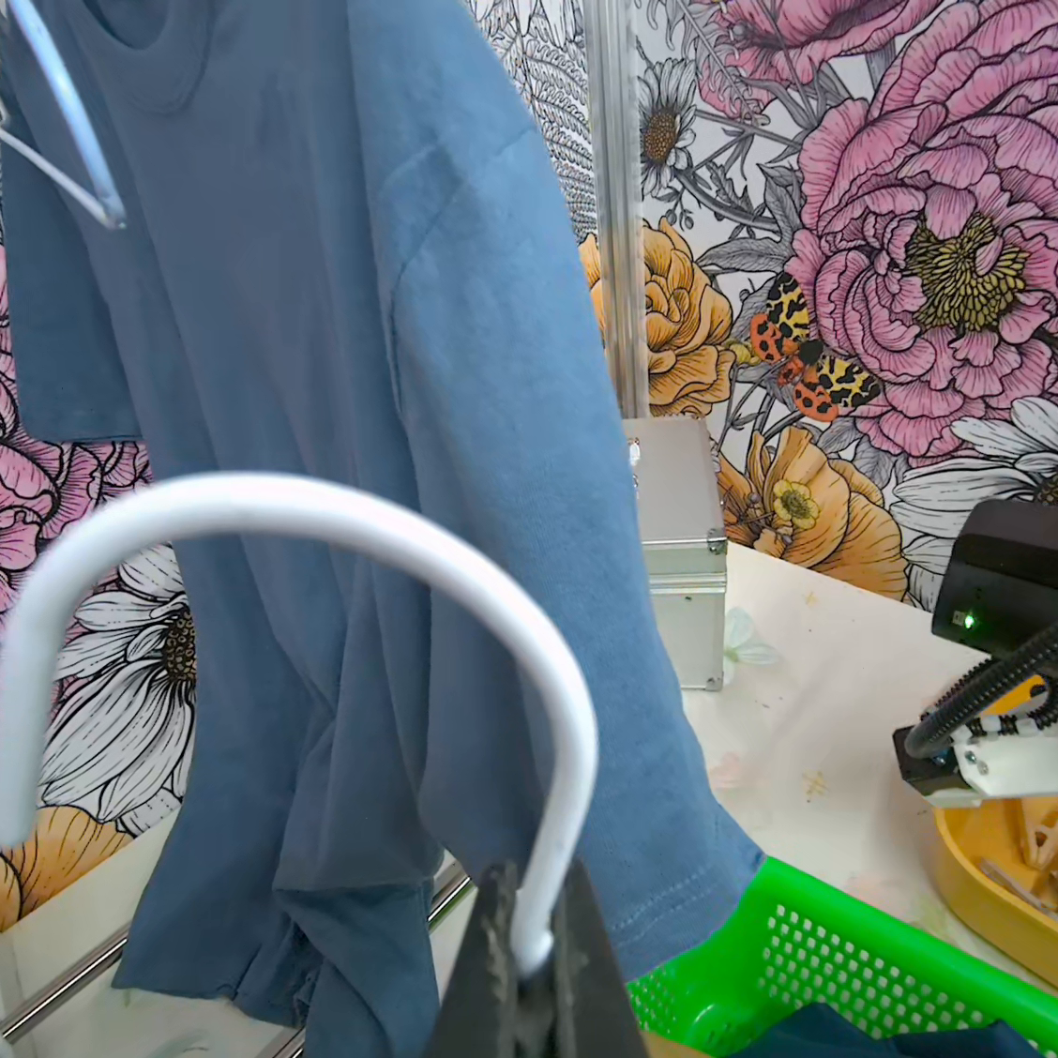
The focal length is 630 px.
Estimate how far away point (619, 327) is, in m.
0.823
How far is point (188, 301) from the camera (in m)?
0.304
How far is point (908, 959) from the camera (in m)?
0.325
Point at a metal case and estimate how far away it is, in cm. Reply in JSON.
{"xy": [670, 443], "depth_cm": 67.5}
